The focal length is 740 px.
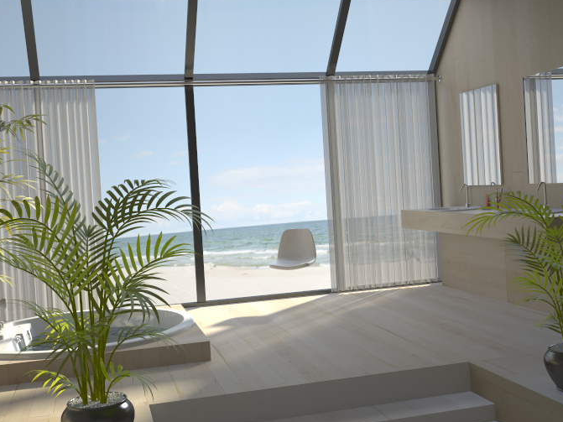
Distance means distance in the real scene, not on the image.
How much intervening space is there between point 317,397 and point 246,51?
14.0m

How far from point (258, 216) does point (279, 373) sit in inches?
515

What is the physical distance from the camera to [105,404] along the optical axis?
3.10 meters

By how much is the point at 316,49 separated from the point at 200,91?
2.89 meters

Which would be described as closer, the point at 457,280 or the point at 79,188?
the point at 79,188

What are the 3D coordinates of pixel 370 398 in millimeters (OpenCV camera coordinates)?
(498, 1050, 4169)

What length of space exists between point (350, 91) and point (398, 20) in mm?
10772

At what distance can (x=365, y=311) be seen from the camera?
6.15 m

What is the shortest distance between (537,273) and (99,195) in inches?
165

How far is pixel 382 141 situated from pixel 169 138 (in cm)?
1044

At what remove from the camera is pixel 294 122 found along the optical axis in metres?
17.3

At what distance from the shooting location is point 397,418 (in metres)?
3.93

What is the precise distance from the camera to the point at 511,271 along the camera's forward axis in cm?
607

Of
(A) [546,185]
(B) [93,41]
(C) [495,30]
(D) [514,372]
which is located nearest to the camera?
(D) [514,372]

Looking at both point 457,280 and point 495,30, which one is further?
point 457,280

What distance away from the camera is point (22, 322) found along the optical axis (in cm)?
582

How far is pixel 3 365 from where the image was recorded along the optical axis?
447cm

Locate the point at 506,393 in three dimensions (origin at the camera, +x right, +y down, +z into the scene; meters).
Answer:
(1.19, 0.97, 3.93)

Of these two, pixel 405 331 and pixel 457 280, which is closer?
pixel 405 331

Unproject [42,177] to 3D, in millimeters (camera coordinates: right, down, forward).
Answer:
(-2065, -292, 6482)

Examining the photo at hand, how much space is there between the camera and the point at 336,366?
4.42m

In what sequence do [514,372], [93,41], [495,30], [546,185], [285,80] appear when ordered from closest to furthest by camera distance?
[514,372] < [546,185] < [495,30] < [285,80] < [93,41]

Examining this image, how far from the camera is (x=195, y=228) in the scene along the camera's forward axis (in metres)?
6.92
